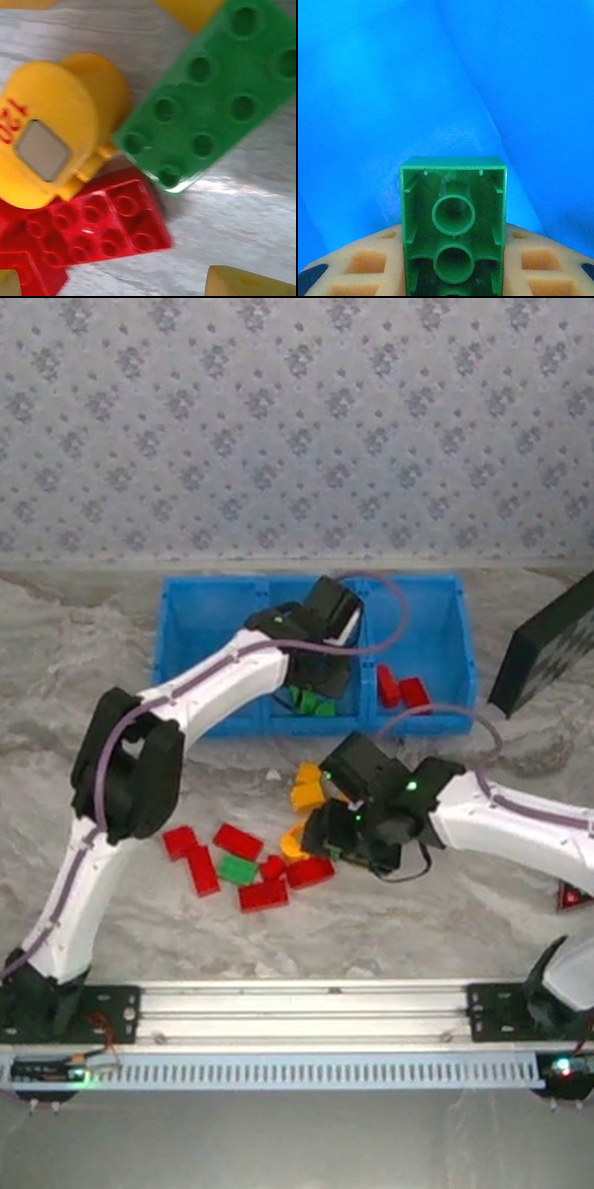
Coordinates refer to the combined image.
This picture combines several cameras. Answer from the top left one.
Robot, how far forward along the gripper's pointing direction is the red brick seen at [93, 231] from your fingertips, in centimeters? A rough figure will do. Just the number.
4
